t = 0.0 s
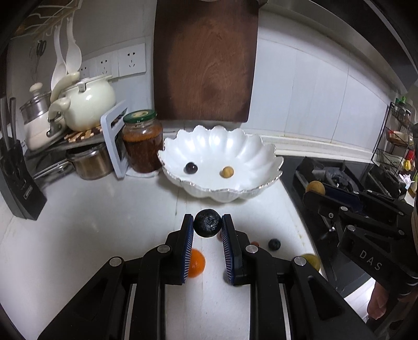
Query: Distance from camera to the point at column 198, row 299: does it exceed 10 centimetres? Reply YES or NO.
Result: YES.
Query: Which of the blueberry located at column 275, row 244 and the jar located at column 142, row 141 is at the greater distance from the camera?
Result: The jar.
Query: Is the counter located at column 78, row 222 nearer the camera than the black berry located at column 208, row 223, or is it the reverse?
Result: The black berry.
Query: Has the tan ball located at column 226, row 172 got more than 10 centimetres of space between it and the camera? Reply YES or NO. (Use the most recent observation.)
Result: YES.
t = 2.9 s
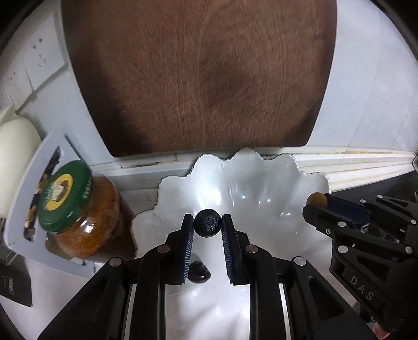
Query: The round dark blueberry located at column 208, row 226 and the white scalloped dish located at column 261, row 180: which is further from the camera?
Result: The white scalloped dish.
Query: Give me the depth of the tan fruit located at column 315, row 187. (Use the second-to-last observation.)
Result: Approximately 13.7 centimetres.
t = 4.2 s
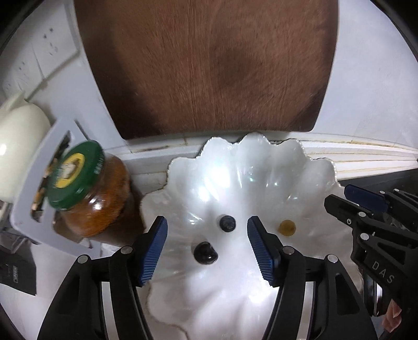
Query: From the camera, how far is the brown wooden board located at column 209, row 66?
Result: Approximately 12.8 centimetres.
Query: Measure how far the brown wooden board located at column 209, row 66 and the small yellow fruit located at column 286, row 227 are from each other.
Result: Approximately 21.7 centimetres.
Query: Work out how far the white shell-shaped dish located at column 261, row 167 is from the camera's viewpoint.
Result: Approximately 23.6 centimetres.
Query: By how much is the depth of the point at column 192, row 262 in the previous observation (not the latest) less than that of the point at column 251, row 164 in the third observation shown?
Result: 4.9 centimetres.
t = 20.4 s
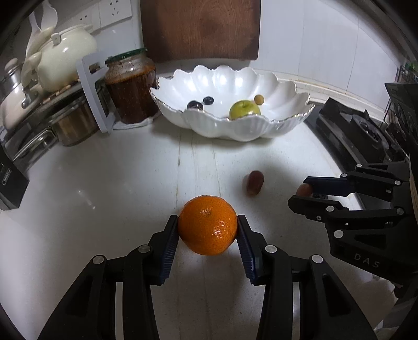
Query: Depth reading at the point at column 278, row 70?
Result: Approximately 35.0 centimetres.
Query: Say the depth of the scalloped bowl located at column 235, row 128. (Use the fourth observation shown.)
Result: Approximately 17.7 centimetres.
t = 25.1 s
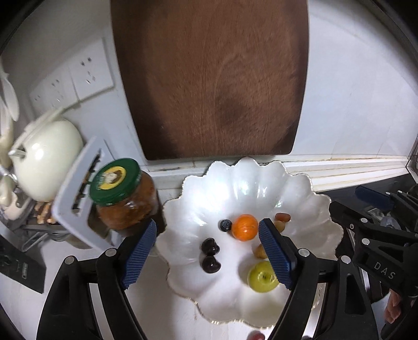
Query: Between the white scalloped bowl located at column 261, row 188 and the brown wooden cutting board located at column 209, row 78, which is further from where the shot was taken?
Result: The white scalloped bowl.
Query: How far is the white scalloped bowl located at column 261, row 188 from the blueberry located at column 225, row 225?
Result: Approximately 10.7 centimetres.
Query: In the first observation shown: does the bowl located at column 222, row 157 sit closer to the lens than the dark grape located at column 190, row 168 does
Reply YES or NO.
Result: NO.
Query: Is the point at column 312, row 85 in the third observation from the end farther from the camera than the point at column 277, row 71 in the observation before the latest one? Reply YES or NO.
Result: NO.
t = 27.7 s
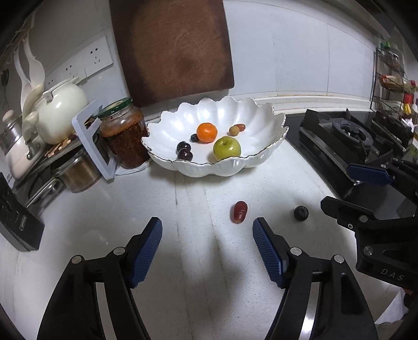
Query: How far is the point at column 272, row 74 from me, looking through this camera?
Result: Approximately 38.4 centimetres.
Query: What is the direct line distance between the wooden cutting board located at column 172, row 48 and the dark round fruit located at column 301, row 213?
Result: Approximately 41.8 centimetres.
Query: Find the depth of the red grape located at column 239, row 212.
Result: Approximately 20.8 centimetres.
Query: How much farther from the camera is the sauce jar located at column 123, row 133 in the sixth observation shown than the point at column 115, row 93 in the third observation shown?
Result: 13.1 centimetres.
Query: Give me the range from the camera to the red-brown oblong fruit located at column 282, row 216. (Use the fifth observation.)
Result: Approximately 25.9 centimetres.
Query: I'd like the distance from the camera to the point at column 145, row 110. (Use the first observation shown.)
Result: Approximately 35.4 centimetres.
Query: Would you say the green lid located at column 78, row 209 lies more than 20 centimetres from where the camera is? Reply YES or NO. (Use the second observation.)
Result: NO.
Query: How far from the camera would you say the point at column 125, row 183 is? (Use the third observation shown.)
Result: Approximately 15.0 centimetres.
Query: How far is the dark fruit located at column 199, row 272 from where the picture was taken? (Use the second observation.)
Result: Approximately 16.5 centimetres.
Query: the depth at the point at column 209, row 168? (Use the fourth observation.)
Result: Approximately 20.7 centimetres.
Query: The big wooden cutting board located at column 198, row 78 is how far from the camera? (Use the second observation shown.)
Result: Approximately 12.5 centimetres.
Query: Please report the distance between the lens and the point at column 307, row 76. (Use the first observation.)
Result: Approximately 36.6 centimetres.
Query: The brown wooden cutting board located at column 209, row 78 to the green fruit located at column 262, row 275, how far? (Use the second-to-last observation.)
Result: Approximately 26.9 centimetres.
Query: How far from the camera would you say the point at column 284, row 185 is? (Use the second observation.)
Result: Approximately 22.3 centimetres.
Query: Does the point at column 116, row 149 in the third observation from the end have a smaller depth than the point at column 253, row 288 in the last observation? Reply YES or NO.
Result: NO.
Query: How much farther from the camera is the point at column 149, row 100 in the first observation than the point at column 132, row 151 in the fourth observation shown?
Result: 18.2 centimetres.
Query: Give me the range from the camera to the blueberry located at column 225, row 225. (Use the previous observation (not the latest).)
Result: Approximately 26.6 centimetres.
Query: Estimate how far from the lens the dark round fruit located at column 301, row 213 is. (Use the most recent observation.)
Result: Approximately 18.8 centimetres.
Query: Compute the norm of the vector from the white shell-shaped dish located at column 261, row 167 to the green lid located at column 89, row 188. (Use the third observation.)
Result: Approximately 22.5 centimetres.
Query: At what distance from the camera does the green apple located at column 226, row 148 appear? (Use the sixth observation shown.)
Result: Approximately 25.6 centimetres.
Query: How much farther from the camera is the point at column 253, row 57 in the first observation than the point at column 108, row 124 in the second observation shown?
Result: 16.9 centimetres.
